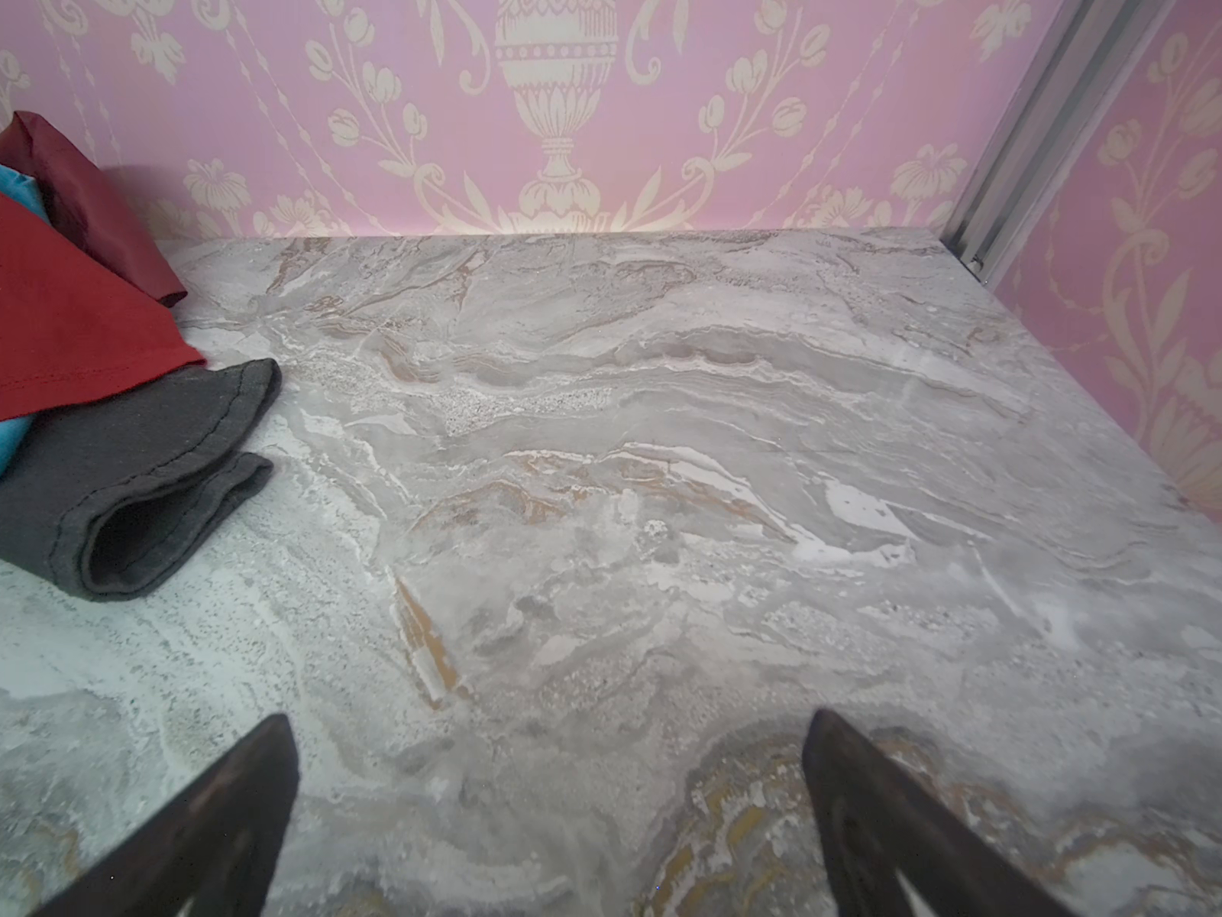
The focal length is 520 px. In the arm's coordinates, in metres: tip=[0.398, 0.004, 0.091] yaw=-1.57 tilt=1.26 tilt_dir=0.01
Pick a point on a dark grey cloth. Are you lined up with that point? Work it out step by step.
Dark grey cloth: pixel (141, 484)
Where the gripper would land, going straight down: (550, 838)
Offset right in the image: about -0.162 m
Offset up in the image: about 0.107 m
Image right, in the arm's axes = (cos(yaw), sin(yaw)) = (cos(-1.57), sin(-1.57)) = (0.001, -1.000)
Image up, in the arm's axes = (-sin(yaw), cos(yaw)) = (1.000, 0.001)
Move = offset right * image right + offset up * image up = -0.162 * (0.001, -1.000) + 0.107 * (1.000, 0.001) = (0.107, 0.162) m
New position = tip + move = (0.398, 0.004) + (0.107, 0.162) = (0.505, 0.166) m
Length of the move = sqrt(0.107^2 + 0.162^2) = 0.194 m
Lined up (within 0.02 m)? 0.194 >= 0.02, so no
